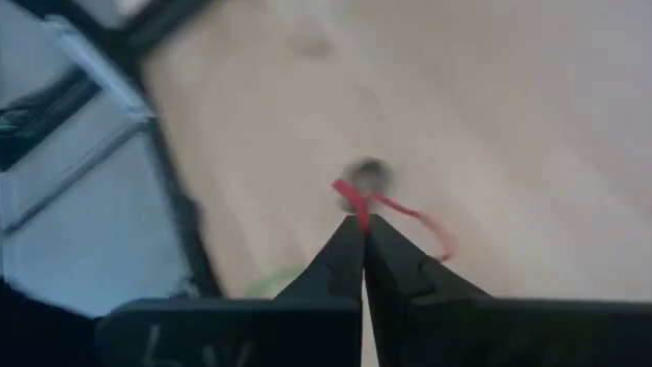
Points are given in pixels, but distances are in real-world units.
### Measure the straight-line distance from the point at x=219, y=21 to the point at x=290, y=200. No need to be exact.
~291 mm

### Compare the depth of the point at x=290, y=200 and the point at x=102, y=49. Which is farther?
the point at x=102, y=49

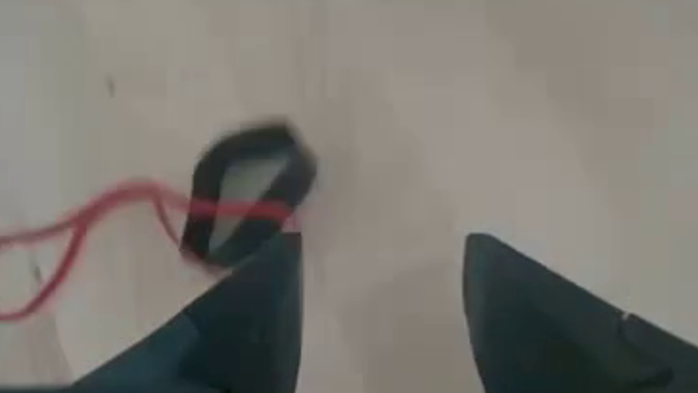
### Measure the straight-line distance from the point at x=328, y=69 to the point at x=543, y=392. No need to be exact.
~164 mm

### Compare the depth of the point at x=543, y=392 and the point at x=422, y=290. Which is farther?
the point at x=422, y=290

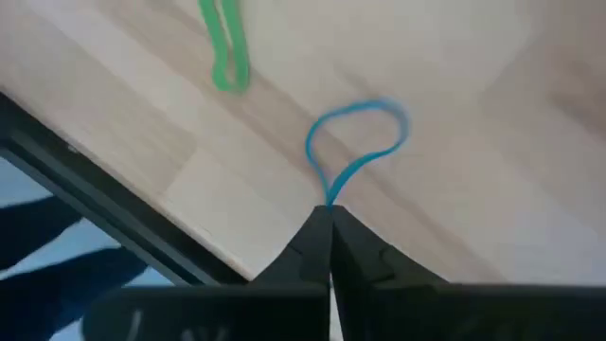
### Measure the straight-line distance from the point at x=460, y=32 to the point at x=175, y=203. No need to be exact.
~164 mm

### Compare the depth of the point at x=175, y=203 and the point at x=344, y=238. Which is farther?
the point at x=175, y=203

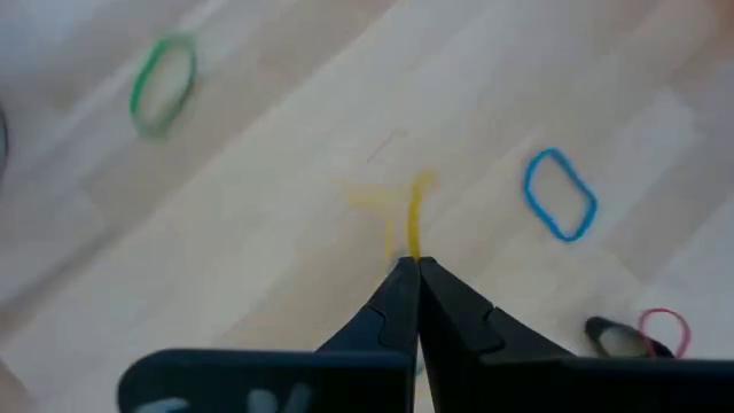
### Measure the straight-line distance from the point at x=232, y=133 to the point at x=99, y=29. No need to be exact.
~122 mm

